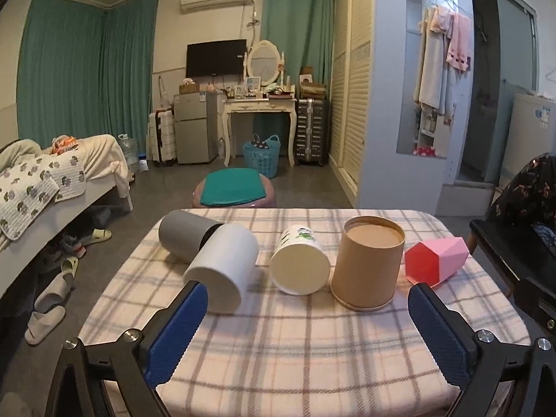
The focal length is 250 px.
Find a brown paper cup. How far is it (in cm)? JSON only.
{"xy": [372, 242], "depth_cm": 25.8}
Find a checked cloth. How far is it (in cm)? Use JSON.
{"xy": [290, 361], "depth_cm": 21.0}
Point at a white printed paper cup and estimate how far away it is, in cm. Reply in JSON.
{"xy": [299, 265], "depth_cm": 28.1}
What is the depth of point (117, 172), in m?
1.247
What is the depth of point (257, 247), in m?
0.319
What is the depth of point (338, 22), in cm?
200.7
